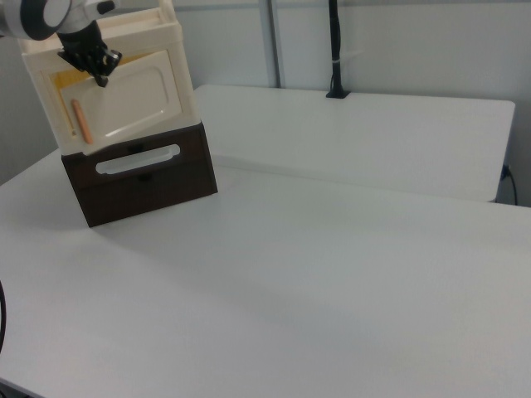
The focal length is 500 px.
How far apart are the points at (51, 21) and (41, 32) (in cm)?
2.2
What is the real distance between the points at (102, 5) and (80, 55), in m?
0.13
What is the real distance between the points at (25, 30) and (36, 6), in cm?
4.0
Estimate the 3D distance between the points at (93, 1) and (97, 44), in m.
0.09
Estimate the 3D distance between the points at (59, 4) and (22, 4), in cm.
6.0
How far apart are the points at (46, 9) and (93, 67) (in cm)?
24.3
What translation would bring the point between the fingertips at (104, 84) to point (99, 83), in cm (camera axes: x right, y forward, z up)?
-0.5, -1.8, -0.2
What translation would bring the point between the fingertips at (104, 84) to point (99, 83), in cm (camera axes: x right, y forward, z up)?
-0.3, -1.9, -0.3
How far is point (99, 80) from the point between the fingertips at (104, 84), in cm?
2.6
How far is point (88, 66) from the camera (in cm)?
99.7
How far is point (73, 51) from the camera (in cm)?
92.8
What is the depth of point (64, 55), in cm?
98.9
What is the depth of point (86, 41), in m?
0.91
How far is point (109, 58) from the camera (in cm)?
97.4
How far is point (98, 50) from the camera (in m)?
0.95
